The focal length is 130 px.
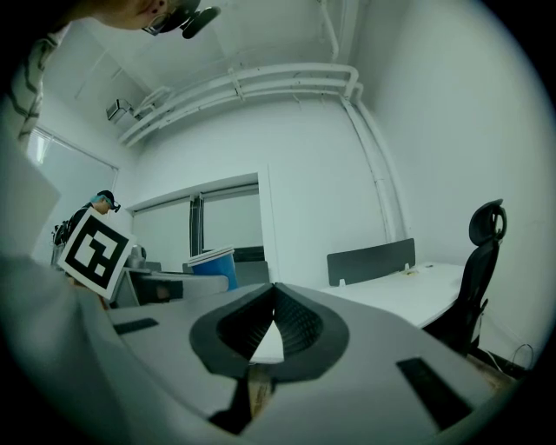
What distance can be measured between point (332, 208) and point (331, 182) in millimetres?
234

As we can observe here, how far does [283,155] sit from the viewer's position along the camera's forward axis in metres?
1.160

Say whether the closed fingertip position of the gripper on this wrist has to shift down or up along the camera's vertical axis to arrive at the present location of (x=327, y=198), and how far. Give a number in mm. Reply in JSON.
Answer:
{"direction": "up", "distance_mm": 240}

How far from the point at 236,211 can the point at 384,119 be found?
185.7 centimetres

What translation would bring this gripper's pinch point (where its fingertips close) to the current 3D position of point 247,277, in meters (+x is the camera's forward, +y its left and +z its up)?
(0.814, 0.210, -0.363)

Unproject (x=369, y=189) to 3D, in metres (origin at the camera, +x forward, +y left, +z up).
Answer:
(1.032, -0.832, 0.288)

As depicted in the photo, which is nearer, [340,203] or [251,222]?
[340,203]

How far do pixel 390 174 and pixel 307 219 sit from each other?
3.084 feet

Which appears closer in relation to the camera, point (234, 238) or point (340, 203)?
point (340, 203)

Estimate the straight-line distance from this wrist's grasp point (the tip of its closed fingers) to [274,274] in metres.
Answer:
0.938

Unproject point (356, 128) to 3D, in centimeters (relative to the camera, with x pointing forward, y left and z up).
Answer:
(111.0, -84.5, 98.5)

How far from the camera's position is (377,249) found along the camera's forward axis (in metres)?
0.824

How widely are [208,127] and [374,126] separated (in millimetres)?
1954

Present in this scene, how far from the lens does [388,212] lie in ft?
2.966

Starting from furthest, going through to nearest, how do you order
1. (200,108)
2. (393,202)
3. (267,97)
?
1. (267,97)
2. (200,108)
3. (393,202)

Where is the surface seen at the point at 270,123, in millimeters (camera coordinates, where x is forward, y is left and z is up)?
(1250, 66, 1054)

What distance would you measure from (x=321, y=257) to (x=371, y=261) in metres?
0.378

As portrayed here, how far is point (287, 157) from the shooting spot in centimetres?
115.1

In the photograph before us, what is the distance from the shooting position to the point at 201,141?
1326mm

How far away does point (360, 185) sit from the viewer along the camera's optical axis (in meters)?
1.045

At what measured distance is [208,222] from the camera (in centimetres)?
131.7

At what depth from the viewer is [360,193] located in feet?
3.393

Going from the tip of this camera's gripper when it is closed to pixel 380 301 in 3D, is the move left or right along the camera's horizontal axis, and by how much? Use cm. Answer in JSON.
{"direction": "right", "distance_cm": 54.0}

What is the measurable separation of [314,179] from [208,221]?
3.741 feet

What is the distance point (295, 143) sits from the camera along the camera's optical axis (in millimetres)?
1170

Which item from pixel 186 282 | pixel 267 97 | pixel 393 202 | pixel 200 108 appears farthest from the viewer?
pixel 267 97

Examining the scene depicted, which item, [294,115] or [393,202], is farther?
[294,115]
